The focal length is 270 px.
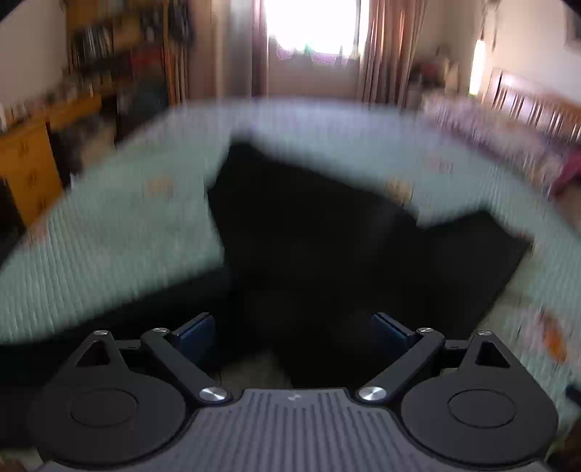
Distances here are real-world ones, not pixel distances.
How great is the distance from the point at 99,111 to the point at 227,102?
3.831 feet

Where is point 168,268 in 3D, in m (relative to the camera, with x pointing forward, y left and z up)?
(0.364, 0.186, -0.027)

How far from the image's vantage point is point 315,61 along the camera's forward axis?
2008 millimetres

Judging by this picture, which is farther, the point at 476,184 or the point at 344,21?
the point at 344,21

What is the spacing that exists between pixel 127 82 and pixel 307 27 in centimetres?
160.9

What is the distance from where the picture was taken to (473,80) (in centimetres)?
161.6

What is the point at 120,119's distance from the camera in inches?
66.45

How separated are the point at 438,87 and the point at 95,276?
106.10 inches

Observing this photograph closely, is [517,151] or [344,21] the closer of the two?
[517,151]

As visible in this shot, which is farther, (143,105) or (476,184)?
(143,105)

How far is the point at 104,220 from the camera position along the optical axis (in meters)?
0.448

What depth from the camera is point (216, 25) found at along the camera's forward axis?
157.9 centimetres

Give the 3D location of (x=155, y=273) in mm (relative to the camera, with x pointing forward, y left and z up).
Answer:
(353, 202, -35)

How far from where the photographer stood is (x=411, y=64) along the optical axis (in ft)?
6.178

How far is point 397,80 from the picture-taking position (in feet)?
6.542

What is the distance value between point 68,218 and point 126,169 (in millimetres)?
243

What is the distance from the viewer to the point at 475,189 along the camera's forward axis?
65.4 cm

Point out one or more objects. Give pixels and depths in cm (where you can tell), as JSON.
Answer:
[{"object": "black garment", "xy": [326, 232]}, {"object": "pale green quilted bed", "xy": [120, 225], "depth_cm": 43.6}]
